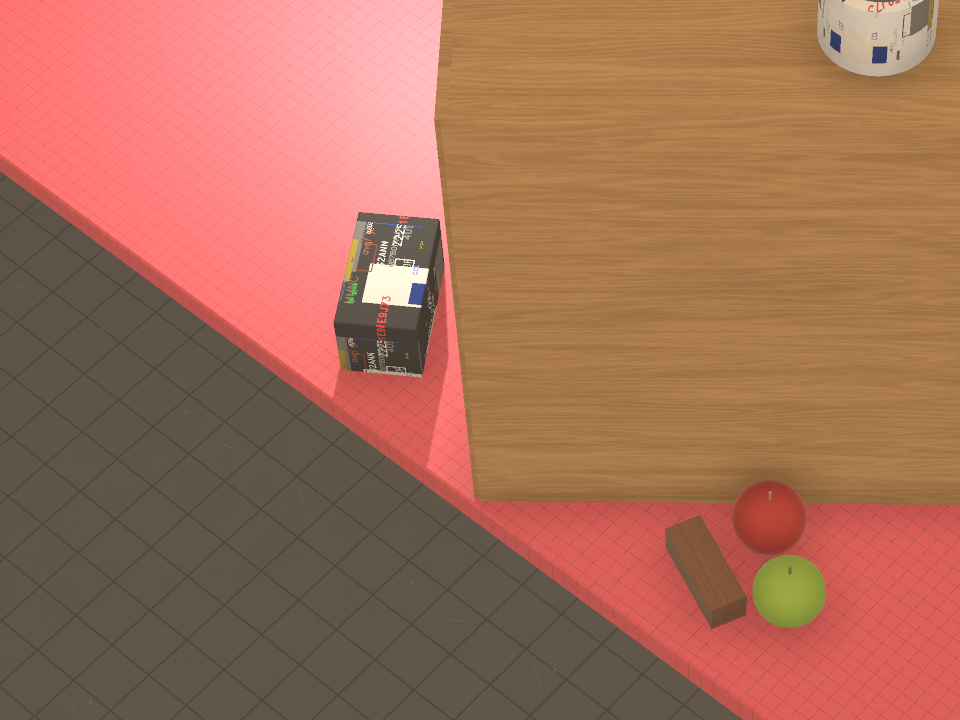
1. How far apart, point to point, are pixel (x=469, y=264) and the box located at (x=389, y=294)?
(A) 1 ft
(B) 4 ft
(C) 2 ft
(A)
2. If I'm looking through this camera, how far away is pixel (x=722, y=243)?
(A) 8 ft
(B) 21 ft
(C) 34 ft
(D) 13 ft
(A)
3. How far does the block located at (x=705, y=571) lie from the point of view of this shot?
(A) 13 ft
(B) 9 ft
(C) 6 ft
(D) 4 ft
(B)
